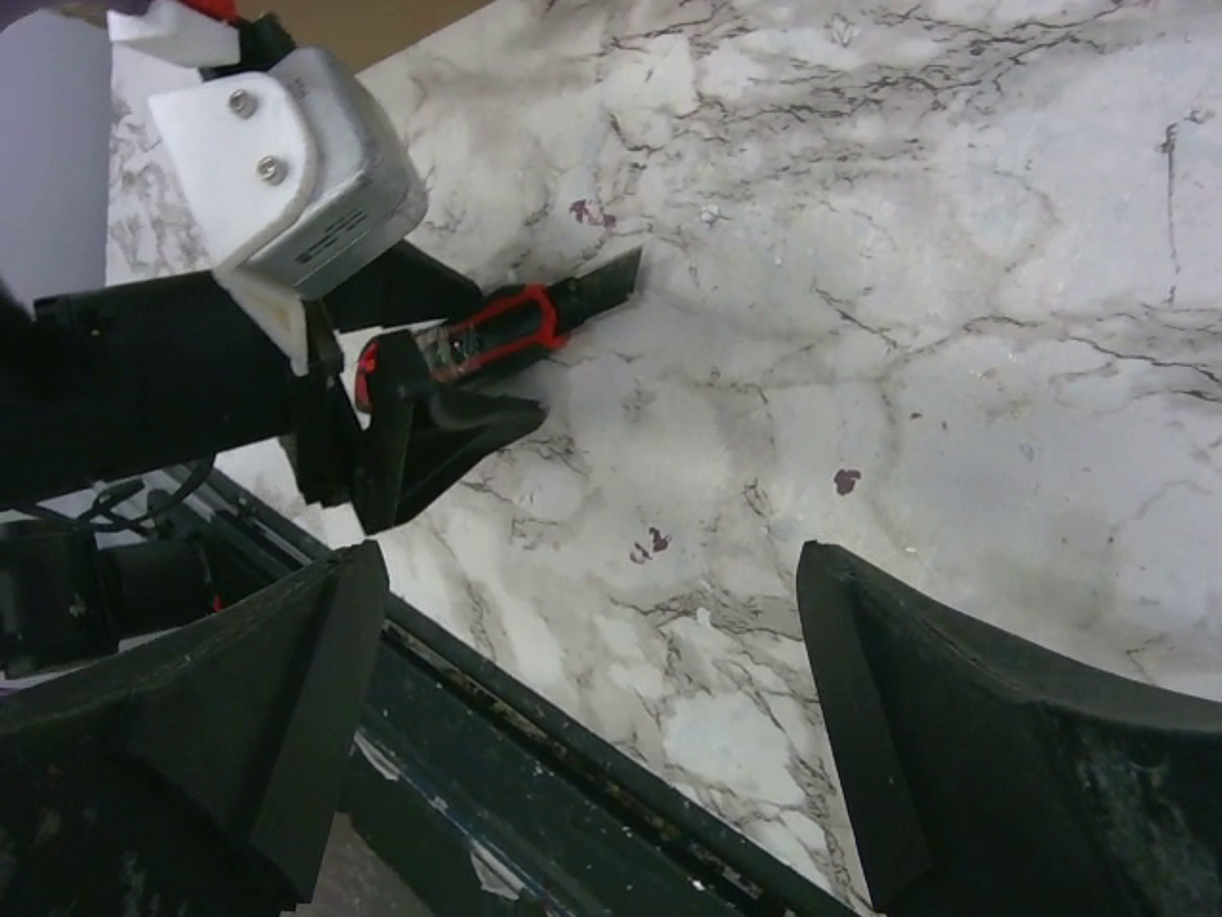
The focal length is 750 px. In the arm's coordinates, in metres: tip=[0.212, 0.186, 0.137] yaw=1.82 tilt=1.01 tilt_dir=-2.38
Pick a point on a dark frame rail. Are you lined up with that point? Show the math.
Dark frame rail: at (573, 765)
Where the gripper would land, going straight down: (836, 508)
Error right in the picture ≈ -0.124 m
Error up in the picture ≈ -0.120 m
Picture right, in the arm's axes = (cos(yaw), sin(yaw)) = (cos(1.82), sin(1.82)) = (-0.247, 0.969)
Picture up, in the arm's axes = (-sin(yaw), cos(yaw)) = (-0.969, -0.247)
Move = error right · picture right + error up · picture up = -0.124 · (-0.247, 0.969) + (-0.120) · (-0.969, -0.247) = (0.147, -0.091) m
New position = tip + move = (0.212, 0.186) + (0.147, -0.091) = (0.359, 0.095) m
Distance to move = √(0.147² + (-0.091)²) = 0.173 m
Lined up (within 0.02 m)? 0.173 ≥ 0.02, so no
